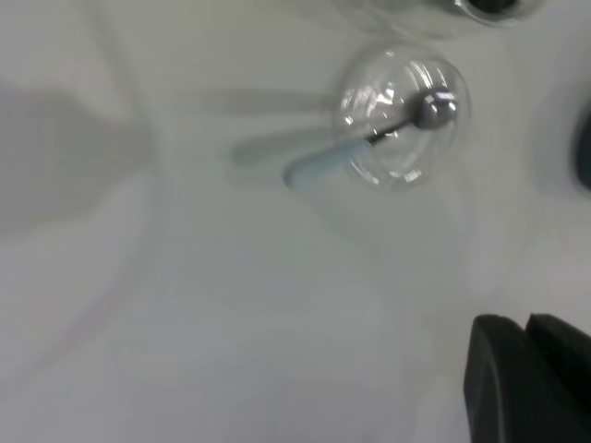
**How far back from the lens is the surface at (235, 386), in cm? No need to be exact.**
35 cm

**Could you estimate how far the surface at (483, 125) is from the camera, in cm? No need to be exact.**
39 cm

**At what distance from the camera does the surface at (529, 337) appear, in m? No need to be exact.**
0.11 m

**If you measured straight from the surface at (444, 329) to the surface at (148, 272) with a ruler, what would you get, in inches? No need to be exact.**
9 in

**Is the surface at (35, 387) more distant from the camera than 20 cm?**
Yes

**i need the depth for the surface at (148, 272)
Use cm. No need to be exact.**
30 cm

